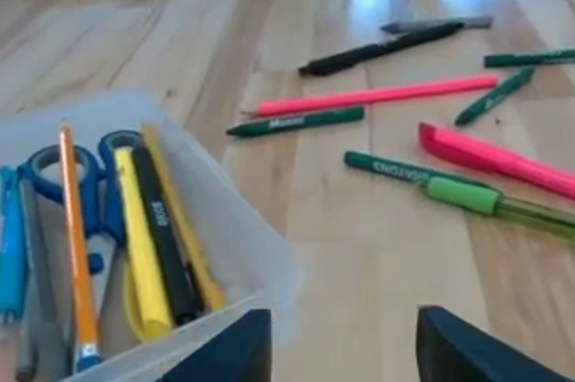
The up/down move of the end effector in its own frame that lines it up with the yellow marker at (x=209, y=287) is 4.5 cm down.
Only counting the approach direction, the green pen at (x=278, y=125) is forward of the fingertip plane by 26.1 cm.
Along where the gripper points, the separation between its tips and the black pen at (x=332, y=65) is 33.8 cm.
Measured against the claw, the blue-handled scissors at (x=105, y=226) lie left.
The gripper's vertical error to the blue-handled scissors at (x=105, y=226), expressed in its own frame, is 3.3 cm down.
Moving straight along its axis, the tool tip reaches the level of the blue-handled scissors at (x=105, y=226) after 16.4 cm.
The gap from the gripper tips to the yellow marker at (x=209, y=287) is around 13.6 cm.
